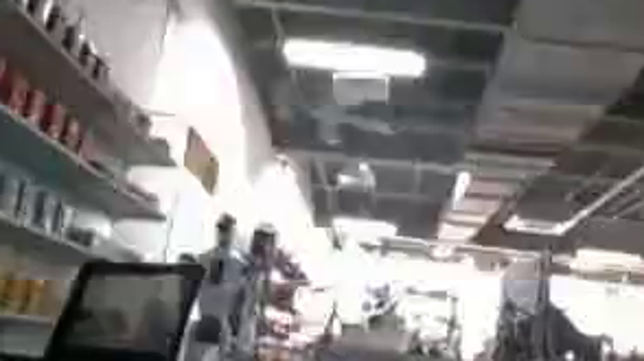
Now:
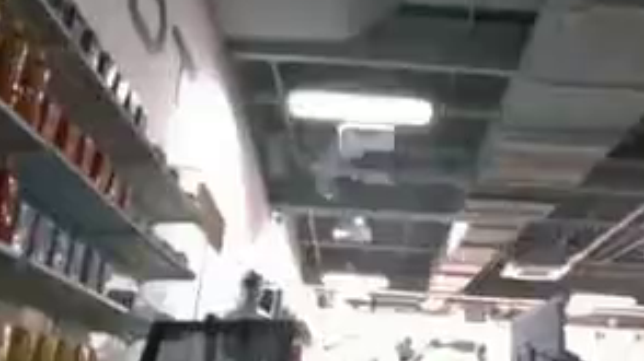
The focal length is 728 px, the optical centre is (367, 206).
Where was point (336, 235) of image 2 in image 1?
[341, 180]
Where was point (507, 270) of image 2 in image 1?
[512, 222]
